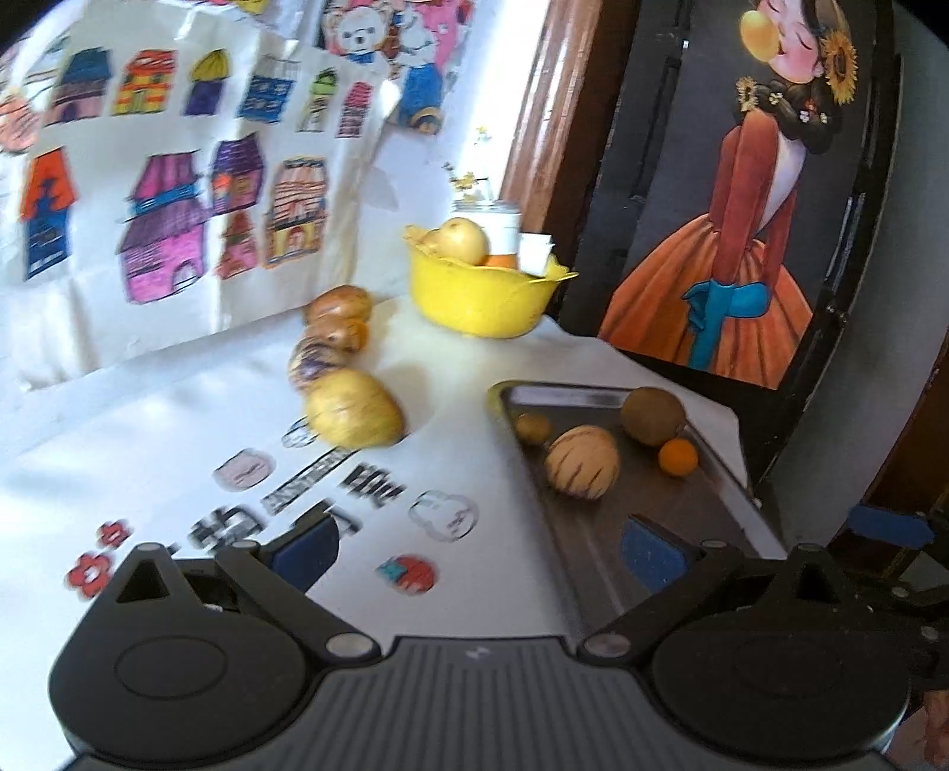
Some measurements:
**Edge to edge, how wide is the striped fruit at (x=581, y=464)?**
About 5.1cm.

**How far does the striped fruit at (x=581, y=464) lie from the point of view of this shot?**
Close to 28.8cm.

**Please determine how far apart the brown fruit at (x=650, y=416) and the tray at (x=706, y=504) are.**
roughly 9.2cm

